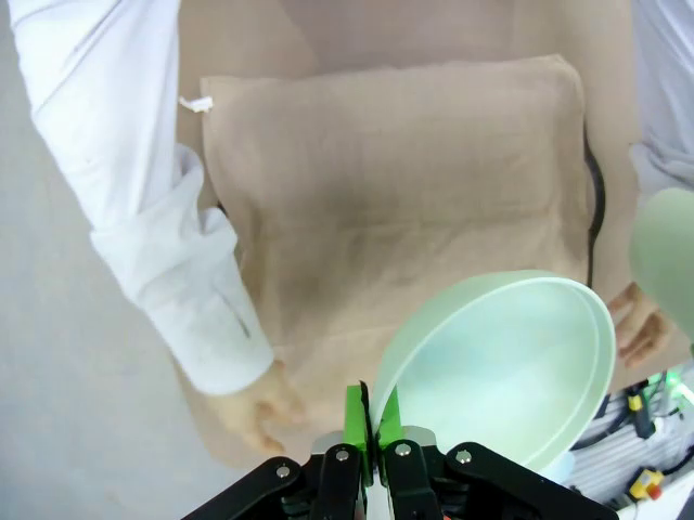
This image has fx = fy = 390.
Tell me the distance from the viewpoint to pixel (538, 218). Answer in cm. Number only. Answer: 44.7
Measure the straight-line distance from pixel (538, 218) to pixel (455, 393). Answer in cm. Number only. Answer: 35.4
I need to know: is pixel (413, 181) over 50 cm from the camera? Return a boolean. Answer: False
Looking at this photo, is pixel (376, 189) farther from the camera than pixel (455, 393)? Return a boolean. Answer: True
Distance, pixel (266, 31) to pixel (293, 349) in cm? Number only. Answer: 34.5
